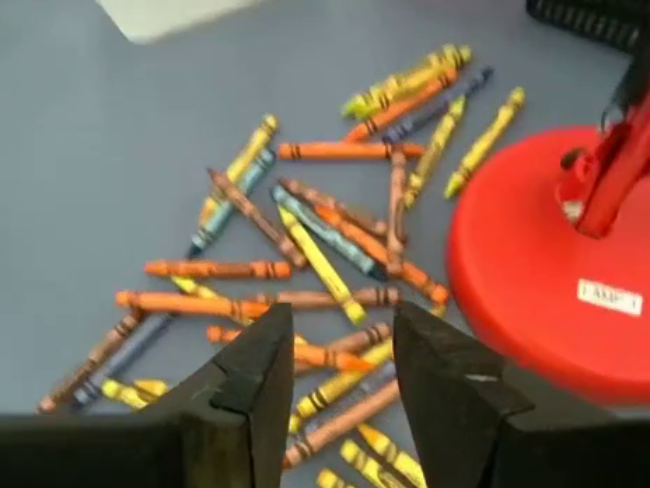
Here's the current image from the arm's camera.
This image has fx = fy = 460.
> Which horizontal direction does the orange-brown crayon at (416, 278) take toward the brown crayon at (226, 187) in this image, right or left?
left
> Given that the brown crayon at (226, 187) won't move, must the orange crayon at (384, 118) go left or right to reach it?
left
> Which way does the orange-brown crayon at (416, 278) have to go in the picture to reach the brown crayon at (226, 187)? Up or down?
up
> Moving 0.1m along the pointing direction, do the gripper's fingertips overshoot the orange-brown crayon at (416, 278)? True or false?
false
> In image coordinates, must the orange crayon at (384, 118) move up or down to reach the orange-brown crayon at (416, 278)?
down
